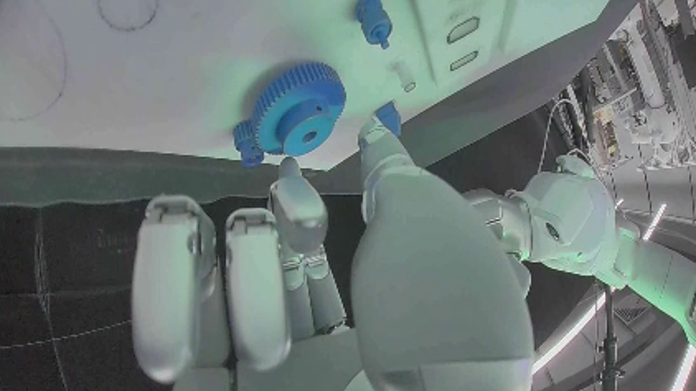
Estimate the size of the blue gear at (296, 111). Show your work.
True size ≈ 5.7 cm
Opposite edges: (274, 154), (322, 63)
Size in the image = √((322 - 274)² + (154 - 63)²) = 103 px
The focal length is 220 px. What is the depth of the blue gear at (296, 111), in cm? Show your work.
Distance = focal length × true size / size in the image = 220 × 5.7 / 103 = 12.2 cm
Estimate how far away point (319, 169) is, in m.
0.296
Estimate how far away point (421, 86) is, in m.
0.191
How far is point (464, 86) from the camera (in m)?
0.217
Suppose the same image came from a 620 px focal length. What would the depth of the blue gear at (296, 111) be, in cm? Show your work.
Distance = focal length × true size / size in the image = 620 × 5.7 / 103 = 34.3 cm
